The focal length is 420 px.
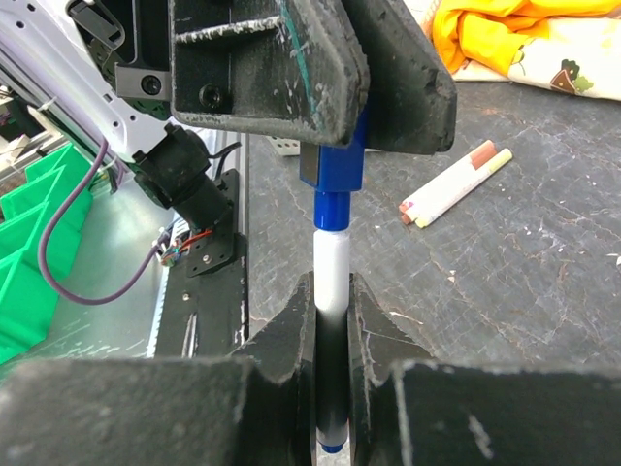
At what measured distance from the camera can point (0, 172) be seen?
48.86 inches

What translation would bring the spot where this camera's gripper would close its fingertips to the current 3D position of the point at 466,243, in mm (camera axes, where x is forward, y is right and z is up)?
(231, 136, 8)

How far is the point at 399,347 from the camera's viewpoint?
3.27 inches

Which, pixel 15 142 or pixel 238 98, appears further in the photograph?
pixel 15 142

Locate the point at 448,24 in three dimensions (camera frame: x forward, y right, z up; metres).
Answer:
(0.519, 0.176, 0.264)

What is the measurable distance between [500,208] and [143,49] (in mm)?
344

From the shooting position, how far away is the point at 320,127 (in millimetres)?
79

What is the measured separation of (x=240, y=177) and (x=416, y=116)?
23.21 inches

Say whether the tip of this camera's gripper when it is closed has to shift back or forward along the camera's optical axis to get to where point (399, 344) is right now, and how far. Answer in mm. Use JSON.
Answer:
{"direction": "back", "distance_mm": 64}

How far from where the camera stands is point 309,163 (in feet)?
0.33

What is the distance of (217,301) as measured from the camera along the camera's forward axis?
1.599 feet

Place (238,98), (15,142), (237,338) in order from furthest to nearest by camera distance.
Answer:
(15,142) → (237,338) → (238,98)

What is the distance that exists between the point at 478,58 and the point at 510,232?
0.27 m

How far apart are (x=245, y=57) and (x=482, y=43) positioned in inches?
19.03

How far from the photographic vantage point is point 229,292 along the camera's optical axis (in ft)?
1.61

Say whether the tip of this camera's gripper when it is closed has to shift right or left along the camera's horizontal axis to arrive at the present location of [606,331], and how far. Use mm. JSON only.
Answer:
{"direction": "right", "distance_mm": 199}

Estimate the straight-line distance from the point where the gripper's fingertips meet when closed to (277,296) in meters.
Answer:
0.31

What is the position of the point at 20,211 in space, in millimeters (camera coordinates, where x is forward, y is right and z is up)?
(851, -561, 42)

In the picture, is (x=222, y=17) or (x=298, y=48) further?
(x=222, y=17)

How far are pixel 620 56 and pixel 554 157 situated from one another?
111 mm

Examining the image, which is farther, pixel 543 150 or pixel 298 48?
pixel 543 150

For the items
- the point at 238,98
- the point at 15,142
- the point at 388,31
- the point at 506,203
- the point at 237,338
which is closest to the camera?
the point at 388,31

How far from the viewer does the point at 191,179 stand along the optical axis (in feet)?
1.72

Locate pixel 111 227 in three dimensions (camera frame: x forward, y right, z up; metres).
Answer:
(0.742, -0.340, 0.009)

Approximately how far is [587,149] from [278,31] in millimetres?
400

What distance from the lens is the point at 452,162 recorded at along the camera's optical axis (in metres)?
0.46

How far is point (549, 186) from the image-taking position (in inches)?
14.78
